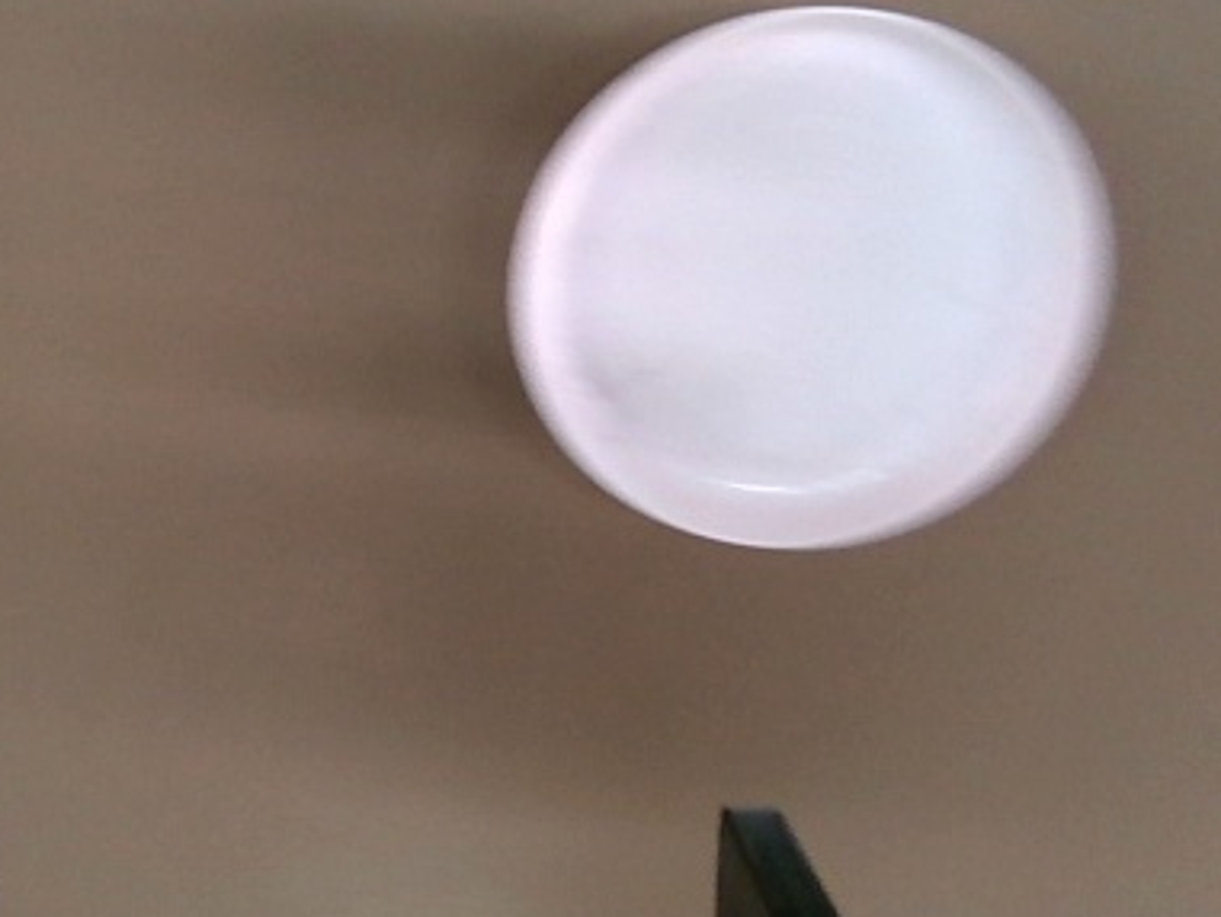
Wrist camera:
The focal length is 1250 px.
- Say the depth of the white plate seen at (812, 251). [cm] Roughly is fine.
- It's 41 centimetres away.
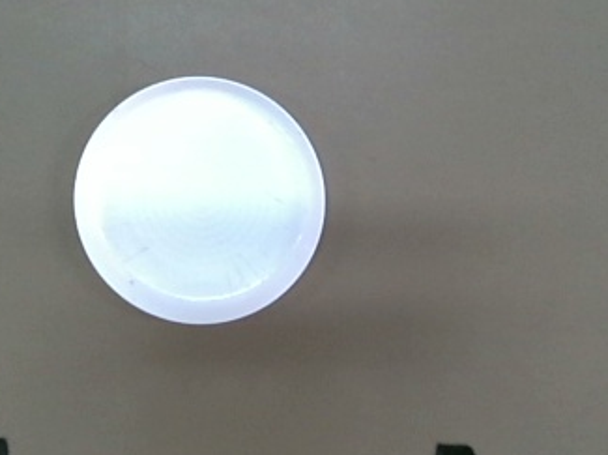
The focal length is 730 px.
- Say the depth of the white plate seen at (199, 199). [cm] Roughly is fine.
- It's 55 centimetres away.
